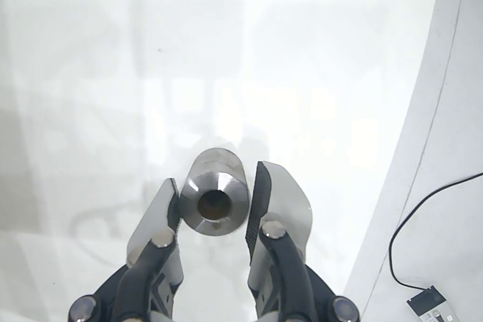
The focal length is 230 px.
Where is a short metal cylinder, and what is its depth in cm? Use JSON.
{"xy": [214, 204], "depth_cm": 11.2}
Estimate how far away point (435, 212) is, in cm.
78.1
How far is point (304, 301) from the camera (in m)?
0.066
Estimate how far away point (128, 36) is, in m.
0.137
